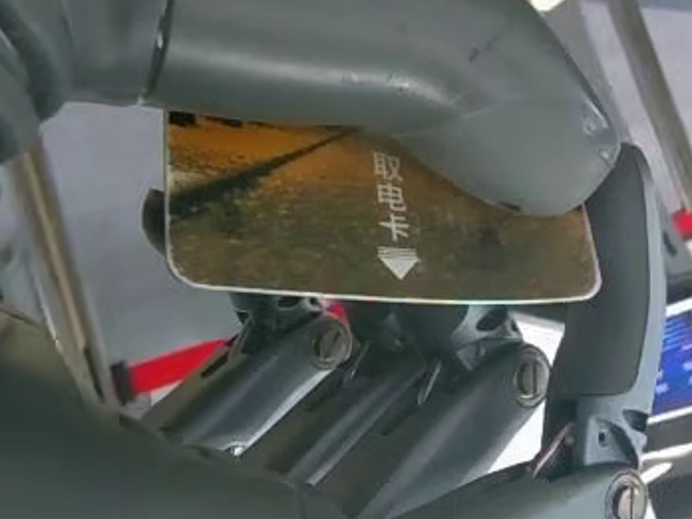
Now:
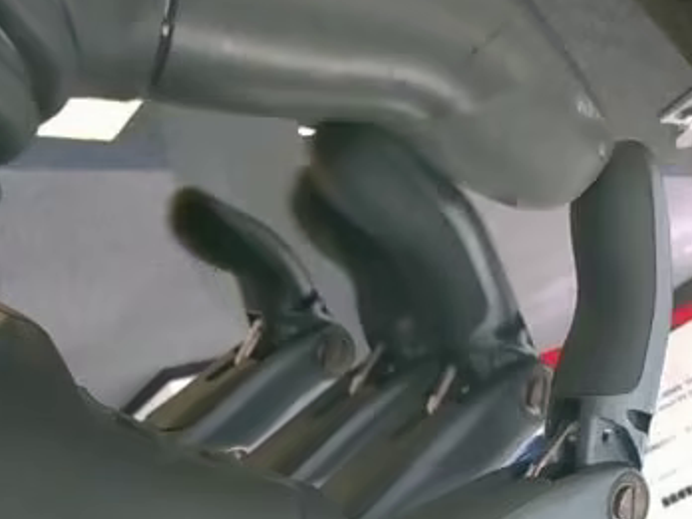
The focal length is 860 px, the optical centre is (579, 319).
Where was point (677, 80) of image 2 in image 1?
out of view
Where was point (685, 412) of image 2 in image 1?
out of view
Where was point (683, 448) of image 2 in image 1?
out of view
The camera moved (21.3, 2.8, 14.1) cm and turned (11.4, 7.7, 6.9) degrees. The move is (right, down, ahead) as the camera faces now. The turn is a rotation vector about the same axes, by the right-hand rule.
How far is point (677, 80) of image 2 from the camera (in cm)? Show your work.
In image 1: out of view, so can't triangulate
Estimated depth ≈ 317.8 cm
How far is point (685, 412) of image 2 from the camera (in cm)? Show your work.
In image 1: out of view, so can't triangulate
Estimated depth ≈ 697.4 cm
